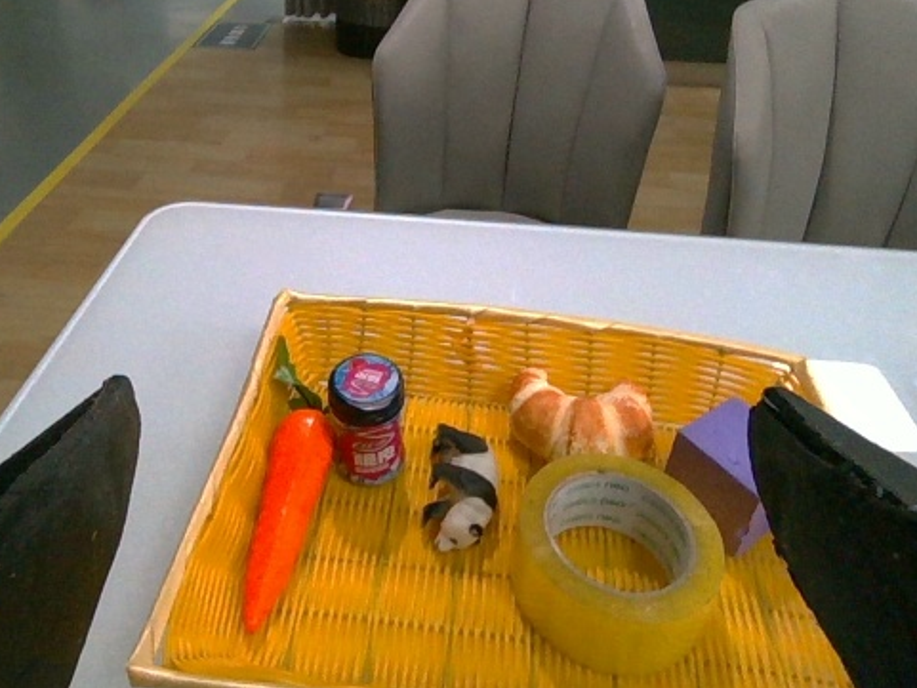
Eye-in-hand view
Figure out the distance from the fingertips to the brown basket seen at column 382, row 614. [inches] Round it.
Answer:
The straight-line distance between the gripper tips and the brown basket seen at column 382, row 614 is 15 inches.
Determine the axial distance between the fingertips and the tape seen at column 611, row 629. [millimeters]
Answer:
The gripper's remaining advance to be level with the tape seen at column 611, row 629 is 154 millimeters.
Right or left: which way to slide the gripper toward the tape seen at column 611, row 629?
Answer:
To line up with the tape seen at column 611, row 629, the gripper must shift right.
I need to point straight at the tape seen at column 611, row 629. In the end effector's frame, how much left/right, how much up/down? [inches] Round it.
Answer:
The alignment correction needed for the tape seen at column 611, row 629 in gripper coordinates is 4 inches to the right and 11 inches down.
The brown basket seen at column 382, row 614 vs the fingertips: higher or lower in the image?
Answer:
The brown basket seen at column 382, row 614 is lower in the image.
